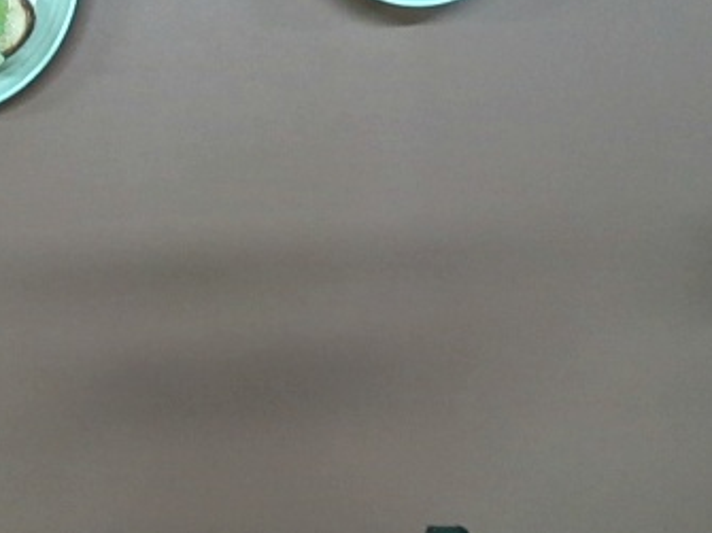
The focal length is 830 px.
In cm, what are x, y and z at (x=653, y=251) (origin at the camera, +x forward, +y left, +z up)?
(60.9, -20.5, 1.1)

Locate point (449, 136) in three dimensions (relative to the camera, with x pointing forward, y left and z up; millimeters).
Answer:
(574, -62, 89)

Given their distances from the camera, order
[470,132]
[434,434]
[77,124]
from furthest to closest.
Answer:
[434,434] > [470,132] > [77,124]

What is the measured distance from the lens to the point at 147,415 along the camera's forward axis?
58.7cm

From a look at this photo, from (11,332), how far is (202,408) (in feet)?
0.48

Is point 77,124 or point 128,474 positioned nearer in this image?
point 77,124

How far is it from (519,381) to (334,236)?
6.72 inches

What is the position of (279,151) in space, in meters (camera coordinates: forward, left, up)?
(0.561, 0.053, 0.079)

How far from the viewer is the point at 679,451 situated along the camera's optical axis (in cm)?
64.2

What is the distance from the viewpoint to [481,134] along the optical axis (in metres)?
0.58

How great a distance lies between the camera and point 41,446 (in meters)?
0.58

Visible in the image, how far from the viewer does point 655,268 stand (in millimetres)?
611

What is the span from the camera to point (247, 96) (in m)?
0.55

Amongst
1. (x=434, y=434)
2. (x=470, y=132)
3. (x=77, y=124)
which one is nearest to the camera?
(x=77, y=124)

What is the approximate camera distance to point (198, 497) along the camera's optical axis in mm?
605

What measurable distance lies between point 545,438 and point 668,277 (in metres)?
0.14

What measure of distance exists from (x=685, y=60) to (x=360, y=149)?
22.6cm

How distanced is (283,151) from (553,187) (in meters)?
0.19

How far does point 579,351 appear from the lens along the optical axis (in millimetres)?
617

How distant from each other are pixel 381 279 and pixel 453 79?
14.5 centimetres

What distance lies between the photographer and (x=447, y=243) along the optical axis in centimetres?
58.9

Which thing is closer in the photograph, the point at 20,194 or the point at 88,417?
the point at 20,194

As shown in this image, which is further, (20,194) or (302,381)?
(302,381)
